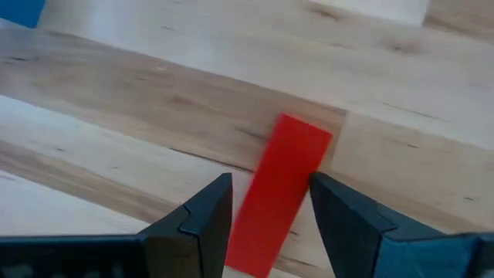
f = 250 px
1. Determine whether the red block located at [299, 141] is positioned to the right of the gripper in the frame.
Yes.
2. At what distance from the camera does the red block located at [299, 141] appear, in meters?
0.111
3. Along the gripper frame's vertical axis, how far is the red block located at [299, 141] from where the gripper points, in meters? Count up as positive.
0.016
